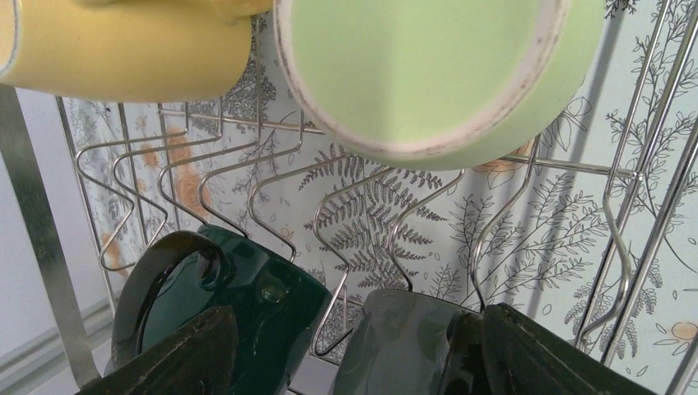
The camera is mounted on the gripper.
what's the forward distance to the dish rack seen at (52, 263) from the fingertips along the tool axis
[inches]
4.0 in from the fingertips.
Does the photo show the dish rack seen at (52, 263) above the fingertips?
Yes.
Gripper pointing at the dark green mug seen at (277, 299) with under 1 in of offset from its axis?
no
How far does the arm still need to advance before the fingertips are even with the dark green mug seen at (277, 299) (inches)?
It's 2.4 in.
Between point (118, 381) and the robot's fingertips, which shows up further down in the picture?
In the picture, point (118, 381) appears further down.
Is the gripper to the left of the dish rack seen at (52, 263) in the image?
no
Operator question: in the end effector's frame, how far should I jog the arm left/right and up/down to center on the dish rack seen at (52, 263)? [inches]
It's 7.2 in left and 2.2 in down.
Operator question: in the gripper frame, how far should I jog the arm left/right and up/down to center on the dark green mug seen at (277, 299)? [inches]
Shift 1.5 in left and 1.7 in down.
